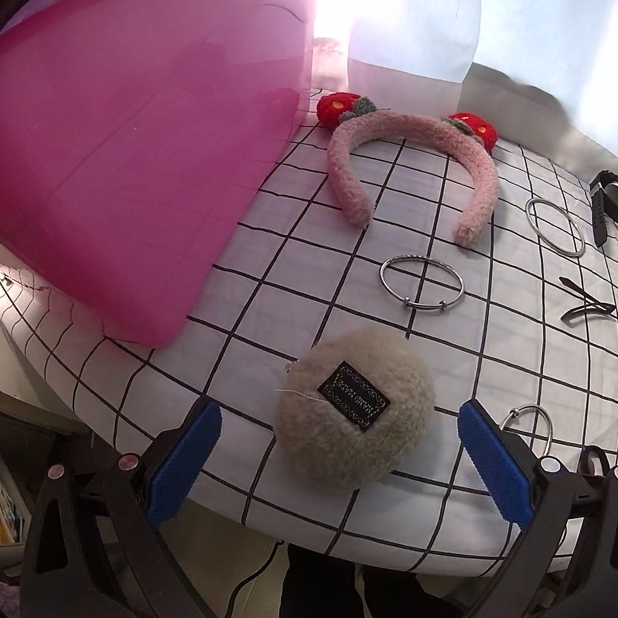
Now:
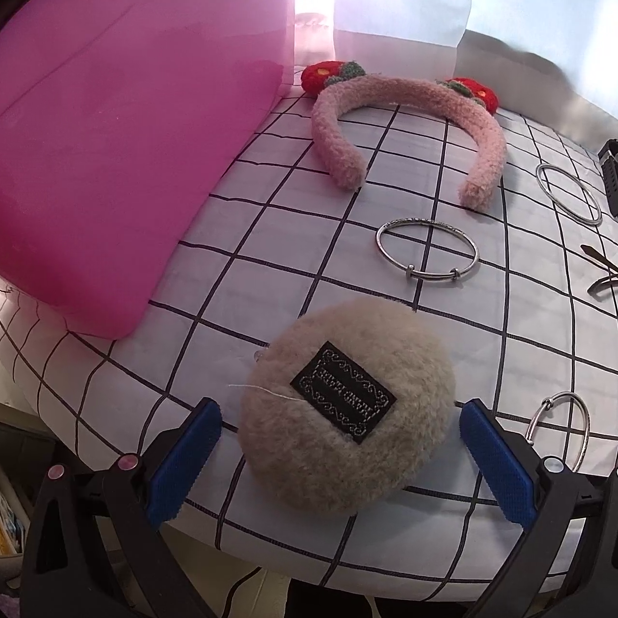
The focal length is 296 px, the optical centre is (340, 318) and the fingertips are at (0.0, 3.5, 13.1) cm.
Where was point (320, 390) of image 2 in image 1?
[338, 394]
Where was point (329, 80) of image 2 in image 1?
[344, 115]
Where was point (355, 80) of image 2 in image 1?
[366, 116]
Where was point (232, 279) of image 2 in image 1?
[259, 301]
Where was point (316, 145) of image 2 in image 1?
[331, 181]
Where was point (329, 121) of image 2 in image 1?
[343, 161]
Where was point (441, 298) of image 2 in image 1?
[430, 324]
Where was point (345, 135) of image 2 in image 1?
[356, 174]
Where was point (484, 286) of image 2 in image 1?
[467, 315]
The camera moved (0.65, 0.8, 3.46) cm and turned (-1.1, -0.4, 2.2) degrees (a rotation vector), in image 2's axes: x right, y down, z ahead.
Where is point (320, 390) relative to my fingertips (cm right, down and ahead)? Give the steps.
Match in image 1: (338, 394)
Lens distortion: small
With the camera's turn undone = (338, 394) rotated by (1.1, 0.4, -2.2) degrees = (343, 388)
Parallax in x = 343 - 320 = 23 px
Pixels from centre = 343 - 340 = 3 px
Depth = (focal length * move right - pixels from centre * move ahead) / parallax = (296 * 0.65 - 3 * 3.46) / 23 = (192.4 - 10.38) / 23 = 182.02 / 23 = 7.9 cm
Right of the camera = (x - centre x) * depth / focal length = (320 - 340) * 7.9 / 296 = -0.5 cm
Down from the camera = (y - centre y) * depth / focal length = (390 - 318) * 7.9 / 296 = 1.9 cm
From the fingertips = (right, down, depth) - fingertips = (-0.5, 1.9, 7.9) - (0.0, 3.5, 13.1) = (-0.5, -1.6, -5.2) cm
If I closed now, would that point be between the fingertips? no
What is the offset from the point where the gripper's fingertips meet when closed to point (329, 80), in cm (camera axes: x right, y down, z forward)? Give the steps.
Match in image 1: (344, 115)
Lens distortion: too large to triangulate
Depth by eye ≈ 18.4 cm
Right of the camera ≈ -0.9 cm
Down from the camera ≈ -19.6 cm
From the fingertips = (right, down, depth) - fingertips = (-0.9, -19.6, 18.4) - (0.0, 3.5, 13.1) = (-0.9, -23.1, 5.3) cm
If I closed now, would that point be between the fingertips? no
